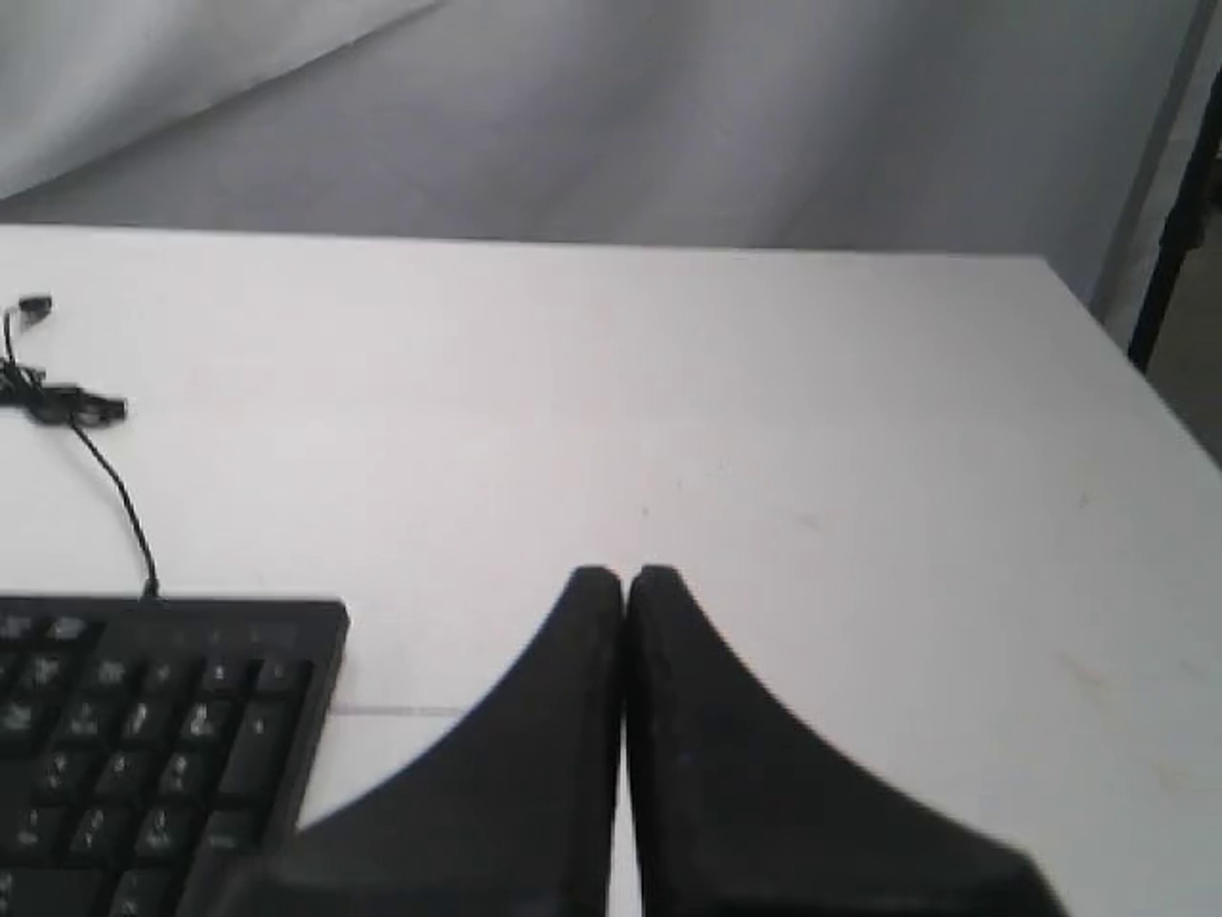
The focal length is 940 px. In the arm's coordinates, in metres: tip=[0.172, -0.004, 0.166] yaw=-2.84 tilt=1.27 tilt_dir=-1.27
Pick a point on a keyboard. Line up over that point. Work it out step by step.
Keyboard: at (163, 721)
Spot straight below the gripper: below the picture
Offset right in the picture ≈ -0.142 m
Offset up in the picture ≈ 0.113 m
Picture right, in the arm's axes = (cos(yaw), sin(yaw)) = (cos(-2.84), sin(-2.84)) = (-0.955, -0.297)
Picture up, in the arm's axes = (-sin(yaw), cos(yaw)) = (0.297, -0.955)
Move = offset right × picture right + offset up × picture up = -0.142 × (-0.955, -0.297) + 0.113 × (0.297, -0.955) = (0.169, -0.066) m
Target = tip + move = (0.172, -0.004) + (0.169, -0.066) = (0.341, -0.070) m
Length of the move = √(0.169² + (-0.066)²) = 0.181 m
Lined up before moving (within 0.02 m)? 0.181 ≥ 0.02, so no
